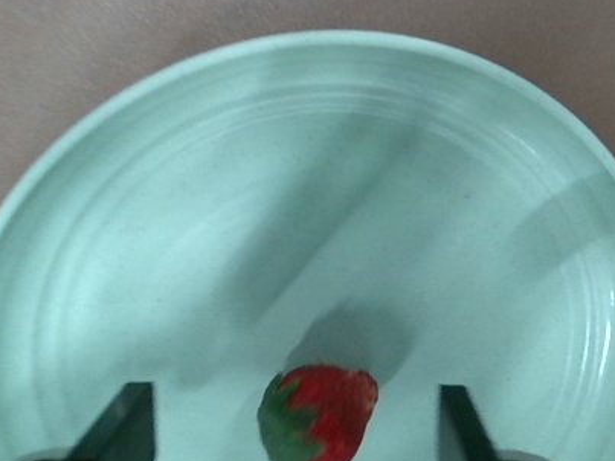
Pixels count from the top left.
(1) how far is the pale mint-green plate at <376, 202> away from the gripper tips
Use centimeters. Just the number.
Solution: 6.1
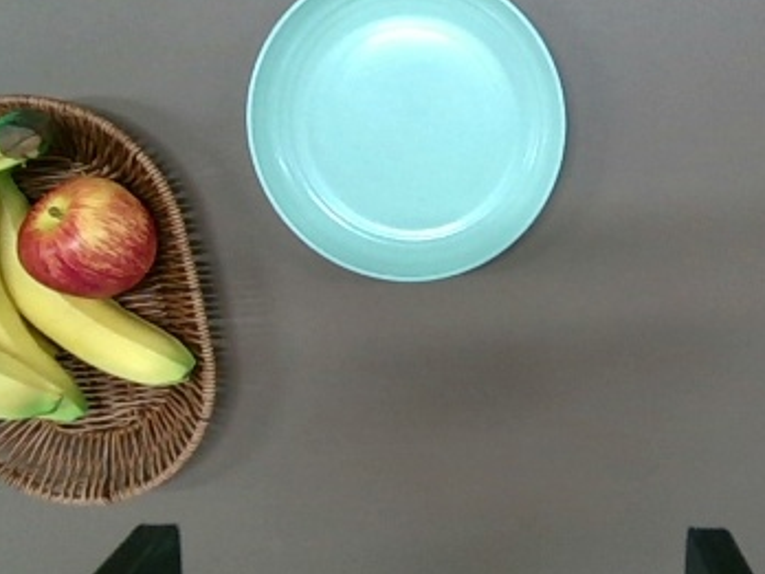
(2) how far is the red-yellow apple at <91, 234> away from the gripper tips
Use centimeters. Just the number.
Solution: 41.1
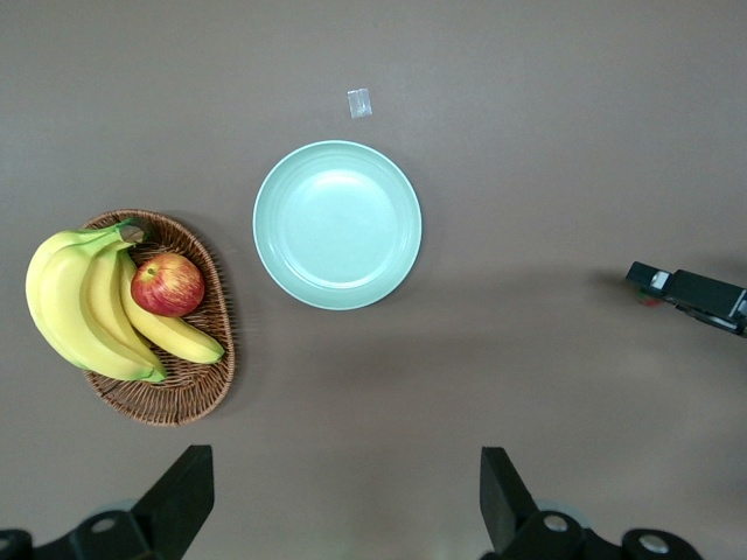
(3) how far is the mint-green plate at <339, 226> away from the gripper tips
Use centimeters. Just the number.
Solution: 40.4
